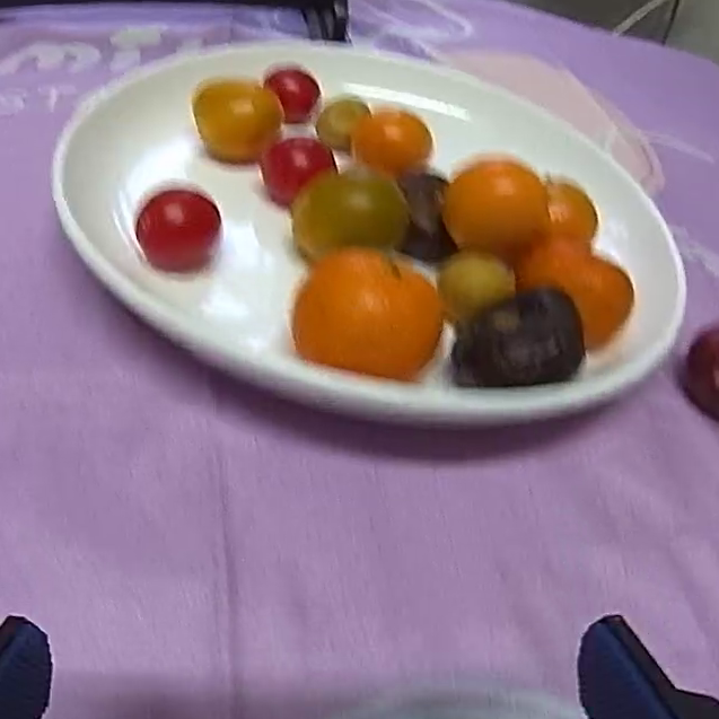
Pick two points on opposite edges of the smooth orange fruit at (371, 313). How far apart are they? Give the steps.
True size ≈ 4.3 cm
Endpoints: (296, 295), (441, 330)
Size in the image = √((441 - 296)² + (330 - 295)²) = 149 px
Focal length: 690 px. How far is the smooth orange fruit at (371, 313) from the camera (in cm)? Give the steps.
Distance = focal length · true size / size in the image = 690 · 4.3 / 149 = 19.9 cm
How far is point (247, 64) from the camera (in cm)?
31.5
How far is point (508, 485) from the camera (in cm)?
21.5
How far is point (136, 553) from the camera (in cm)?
18.2
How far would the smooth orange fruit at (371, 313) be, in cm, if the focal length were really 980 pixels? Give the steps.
Distance = focal length · true size / size in the image = 980 · 4.3 / 149 = 28.3 cm
